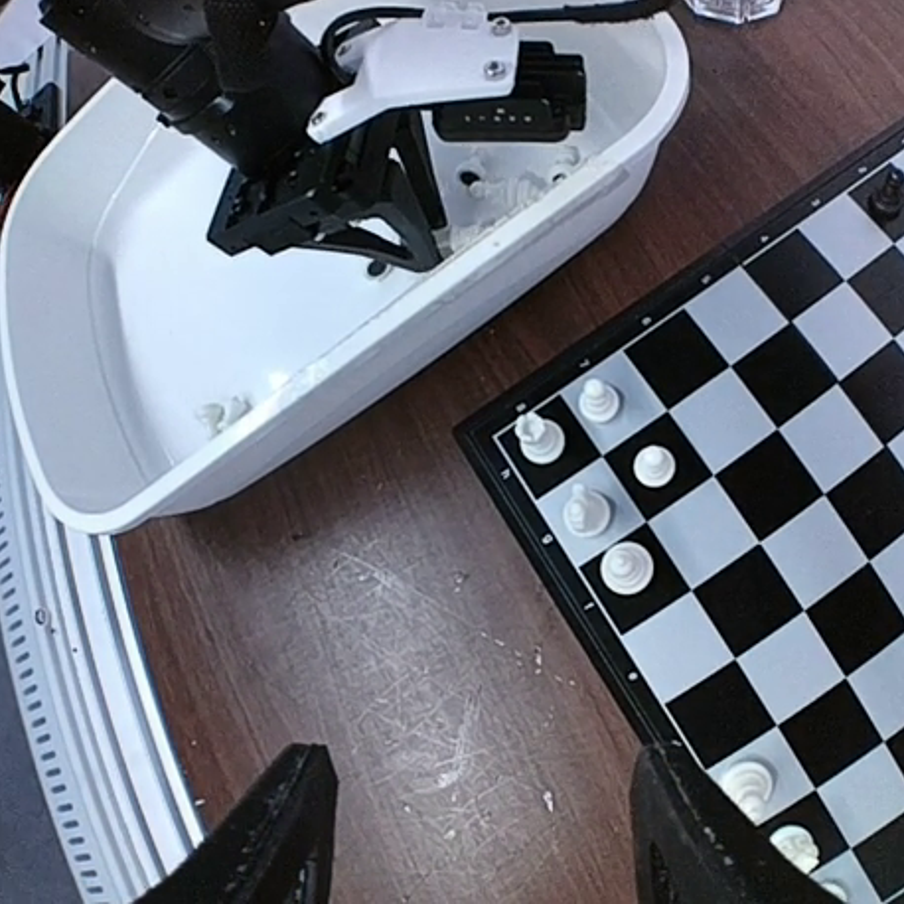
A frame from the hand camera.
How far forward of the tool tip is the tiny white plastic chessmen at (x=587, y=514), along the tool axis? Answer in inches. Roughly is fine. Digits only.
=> 6
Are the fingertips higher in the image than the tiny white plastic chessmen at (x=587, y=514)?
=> no
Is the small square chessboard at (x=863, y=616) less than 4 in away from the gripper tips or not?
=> no
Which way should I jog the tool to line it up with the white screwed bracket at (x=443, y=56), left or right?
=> left
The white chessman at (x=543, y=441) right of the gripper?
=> yes
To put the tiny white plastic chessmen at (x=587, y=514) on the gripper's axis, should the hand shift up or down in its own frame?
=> down
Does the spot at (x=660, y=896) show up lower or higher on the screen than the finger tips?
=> lower
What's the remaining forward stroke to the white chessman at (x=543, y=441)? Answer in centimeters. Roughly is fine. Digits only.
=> 17
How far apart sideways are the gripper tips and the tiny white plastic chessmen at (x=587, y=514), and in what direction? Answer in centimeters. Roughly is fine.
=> 4 right
